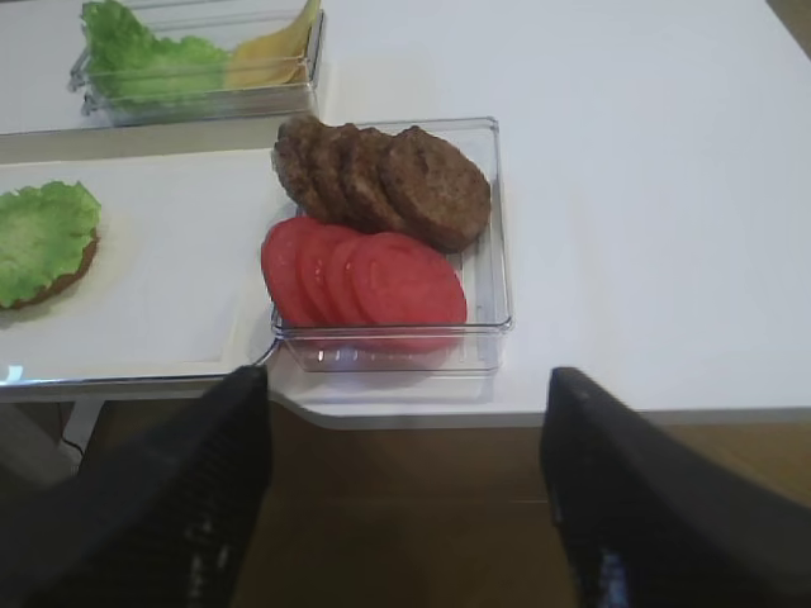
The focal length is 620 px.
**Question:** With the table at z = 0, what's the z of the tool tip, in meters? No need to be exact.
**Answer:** roughly 0.21 m

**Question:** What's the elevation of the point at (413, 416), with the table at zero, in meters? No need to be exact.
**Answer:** roughly 0.00 m

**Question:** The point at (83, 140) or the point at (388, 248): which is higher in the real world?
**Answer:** the point at (388, 248)

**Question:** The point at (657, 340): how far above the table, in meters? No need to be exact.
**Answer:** roughly 0.00 m

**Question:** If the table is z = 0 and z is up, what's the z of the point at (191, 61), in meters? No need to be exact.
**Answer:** roughly 0.03 m

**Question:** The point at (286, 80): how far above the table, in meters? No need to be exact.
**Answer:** roughly 0.04 m

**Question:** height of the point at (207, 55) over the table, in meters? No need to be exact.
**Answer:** roughly 0.03 m

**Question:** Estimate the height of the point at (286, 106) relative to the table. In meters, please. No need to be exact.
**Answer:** roughly 0.03 m

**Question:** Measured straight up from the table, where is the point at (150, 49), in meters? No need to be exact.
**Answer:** roughly 0.05 m

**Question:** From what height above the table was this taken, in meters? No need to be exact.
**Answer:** roughly 0.31 m

